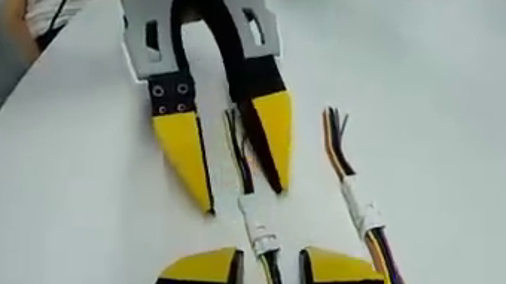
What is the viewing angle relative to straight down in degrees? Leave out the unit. 47
